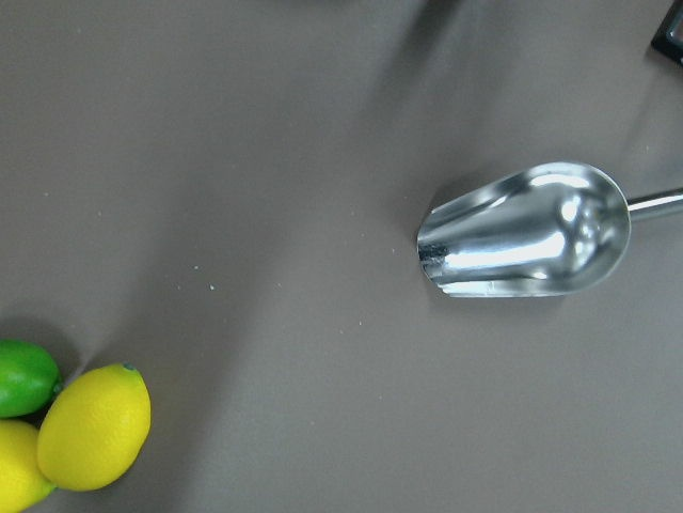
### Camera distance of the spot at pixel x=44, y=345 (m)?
0.367m

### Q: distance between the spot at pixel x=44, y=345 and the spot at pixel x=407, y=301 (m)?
0.275m

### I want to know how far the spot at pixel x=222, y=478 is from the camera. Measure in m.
0.378m

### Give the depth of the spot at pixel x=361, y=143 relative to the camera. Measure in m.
0.381m

